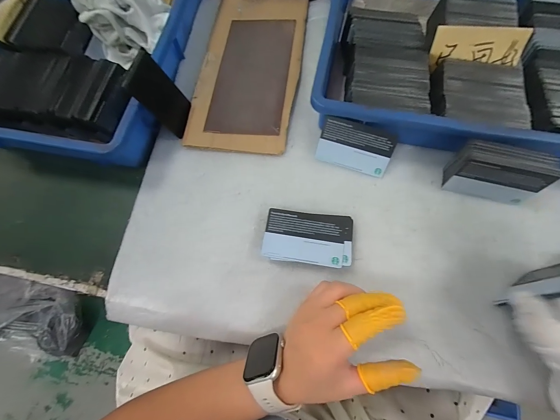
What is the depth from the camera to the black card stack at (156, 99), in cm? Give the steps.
Opposite edges: (130, 65), (185, 127)
Real span across the line of sight ≈ 9.8 cm
Span in pixels = √((185 − 130)² + (127 − 65)²) = 83 px
Focal length ≈ 250 px
Depth = focal length × real span ÷ span in pixels = 250 × 9.8 ÷ 83 = 29.5 cm
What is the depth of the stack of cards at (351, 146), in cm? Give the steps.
Opposite edges: (320, 135), (390, 156)
Real span across the line of sight ≈ 8.7 cm
Span in pixels = √((390 − 320)² + (156 − 135)²) = 73 px
Depth = focal length × real span ÷ span in pixels = 250 × 8.7 ÷ 73 = 29.8 cm
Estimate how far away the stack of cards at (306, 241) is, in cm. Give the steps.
Opposite edges: (264, 233), (351, 243)
Real span across the line of sight ≈ 9.8 cm
Span in pixels = √((351 − 264)² + (243 − 233)²) = 88 px
Depth = focal length × real span ÷ span in pixels = 250 × 9.8 ÷ 88 = 27.8 cm
